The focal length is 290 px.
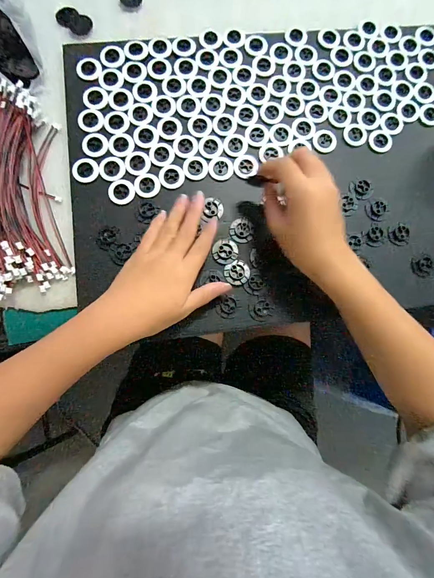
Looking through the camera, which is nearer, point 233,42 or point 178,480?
point 178,480

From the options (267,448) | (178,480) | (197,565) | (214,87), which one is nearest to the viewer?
(197,565)

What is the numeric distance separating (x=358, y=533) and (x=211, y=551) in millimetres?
105

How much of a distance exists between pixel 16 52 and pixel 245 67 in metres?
0.254

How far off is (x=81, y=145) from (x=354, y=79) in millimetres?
337

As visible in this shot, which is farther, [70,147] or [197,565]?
[70,147]

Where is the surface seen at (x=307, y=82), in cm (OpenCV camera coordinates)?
(11.0, -25.1, 35.4)

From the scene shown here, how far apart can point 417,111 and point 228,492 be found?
1.532 ft

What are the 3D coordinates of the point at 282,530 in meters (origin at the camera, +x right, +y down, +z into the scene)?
(0.049, 0.180, 0.217)

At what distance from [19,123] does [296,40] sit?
338 mm

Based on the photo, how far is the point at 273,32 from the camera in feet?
1.184

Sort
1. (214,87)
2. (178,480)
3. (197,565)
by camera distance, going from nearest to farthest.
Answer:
1. (197,565)
2. (178,480)
3. (214,87)

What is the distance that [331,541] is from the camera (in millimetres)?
208

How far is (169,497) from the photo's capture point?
23.5cm

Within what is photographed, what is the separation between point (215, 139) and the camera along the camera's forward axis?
336 mm

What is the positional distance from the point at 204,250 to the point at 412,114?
31.3 cm

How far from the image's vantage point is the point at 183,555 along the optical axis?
20.0cm

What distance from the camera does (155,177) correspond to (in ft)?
1.069

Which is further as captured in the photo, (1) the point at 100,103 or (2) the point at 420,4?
(2) the point at 420,4

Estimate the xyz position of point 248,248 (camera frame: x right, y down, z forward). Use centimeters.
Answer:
(3.4, -4.4, 32.1)

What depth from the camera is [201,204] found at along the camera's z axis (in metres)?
0.304

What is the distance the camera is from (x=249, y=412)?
0.392 metres

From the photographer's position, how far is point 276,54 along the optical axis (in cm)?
35.7
